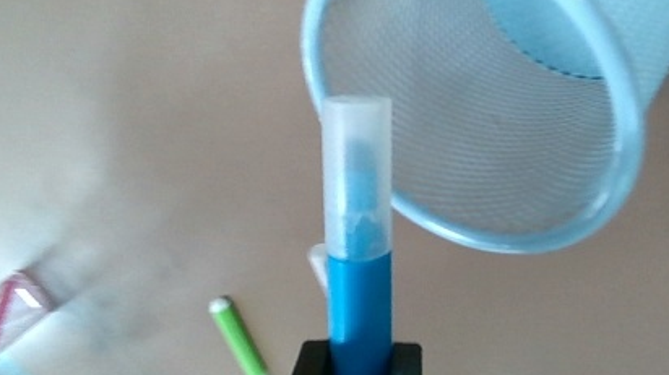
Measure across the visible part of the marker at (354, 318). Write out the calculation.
Actual size ≈ 1.5 cm
Endpoints: (328, 318), (392, 318)
Size in the image = 392 - 328 = 64 px
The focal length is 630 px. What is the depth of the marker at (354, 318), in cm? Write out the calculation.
Distance = focal length × actual size / size in the image = 630 × 1.5 / 64 = 14.8 cm
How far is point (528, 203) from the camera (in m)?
0.176
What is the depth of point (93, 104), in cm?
47.7
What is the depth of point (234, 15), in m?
0.330
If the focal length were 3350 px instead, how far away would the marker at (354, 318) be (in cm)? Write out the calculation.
Distance = focal length × actual size / size in the image = 3350 × 1.5 / 64 = 78.5 cm
